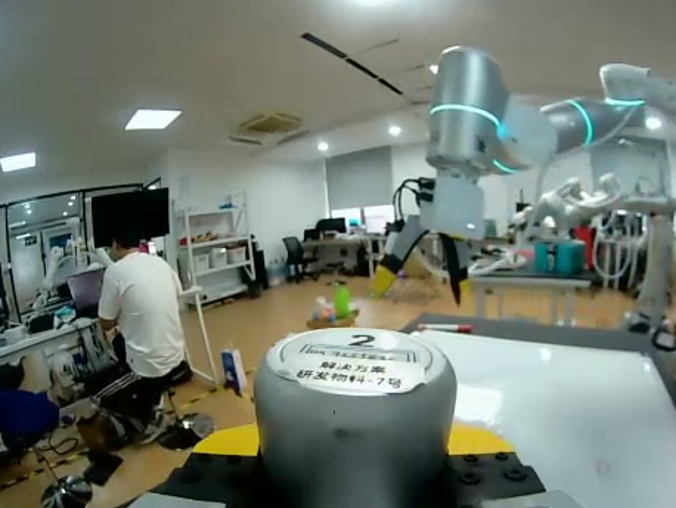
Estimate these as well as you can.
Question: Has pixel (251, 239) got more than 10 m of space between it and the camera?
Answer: No.

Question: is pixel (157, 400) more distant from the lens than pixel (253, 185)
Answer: No.

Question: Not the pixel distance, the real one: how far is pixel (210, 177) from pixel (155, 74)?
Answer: ~2.72 m.

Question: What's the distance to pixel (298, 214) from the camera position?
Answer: ~6.08 m.

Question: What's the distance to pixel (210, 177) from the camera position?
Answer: ~4.83 m.

